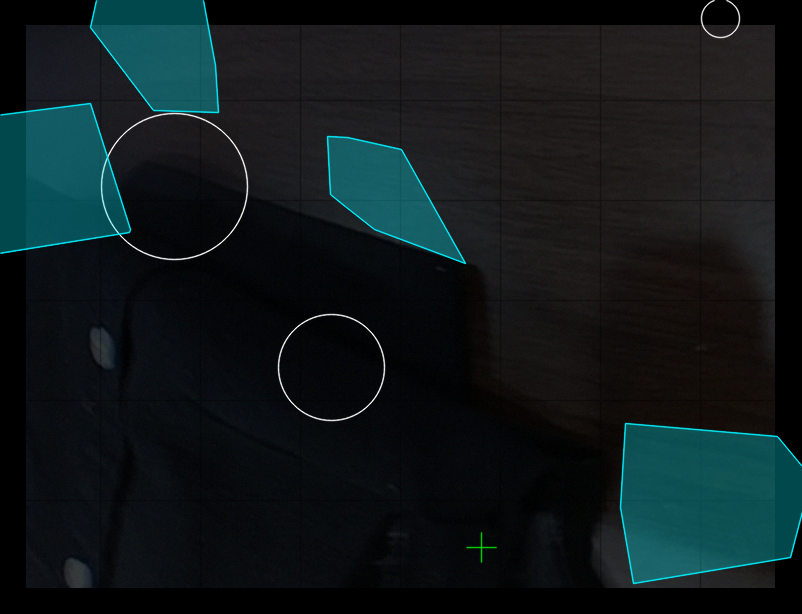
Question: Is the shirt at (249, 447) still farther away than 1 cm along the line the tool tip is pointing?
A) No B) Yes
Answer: B

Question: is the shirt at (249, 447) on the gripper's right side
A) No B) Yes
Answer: A

